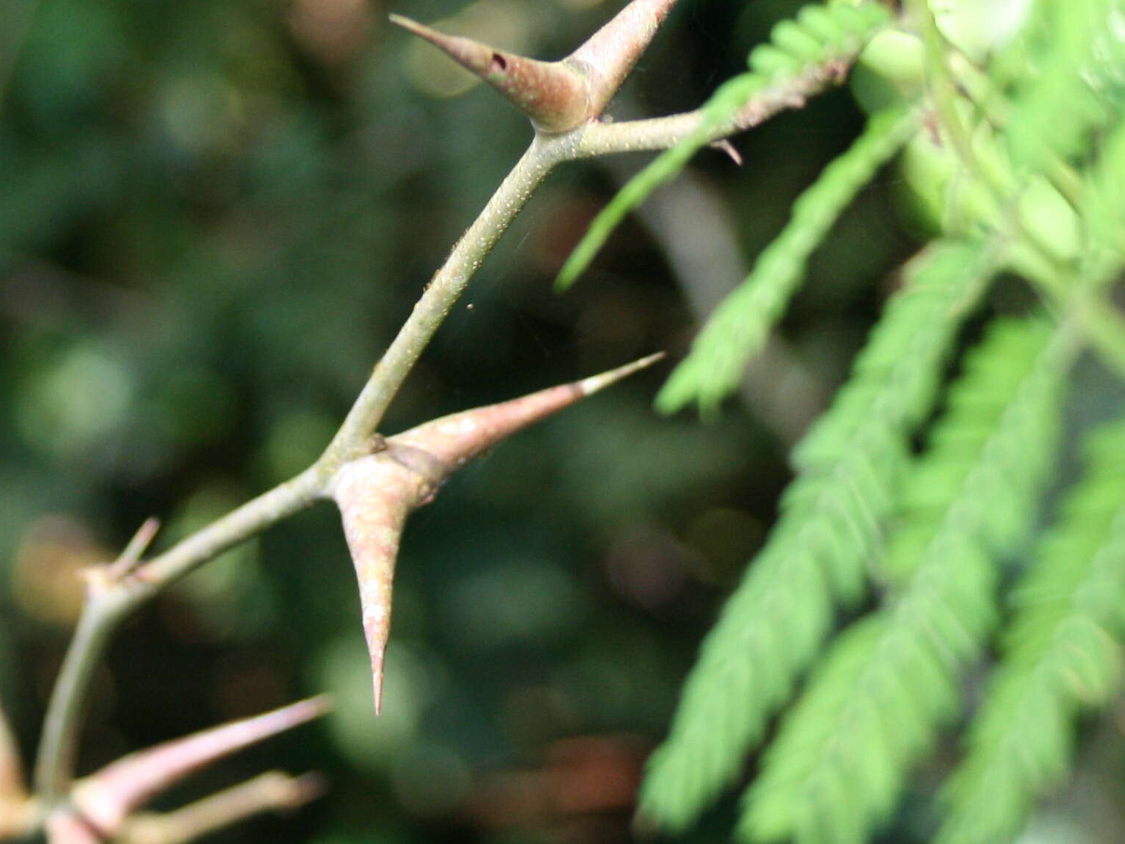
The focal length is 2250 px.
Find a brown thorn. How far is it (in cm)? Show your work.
Location: (416, 484)
Opposite edges: (355, 579), (646, 355)
Size in the image = √((646 - 355)² + (579 - 355)²) = 367 px
True size ≈ 2.4 cm
Distance = focal length · true size / size in the image = 2250 · 2.4 / 367 = 14.7 cm
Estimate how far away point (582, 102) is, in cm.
14.4
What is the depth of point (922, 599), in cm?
14.9
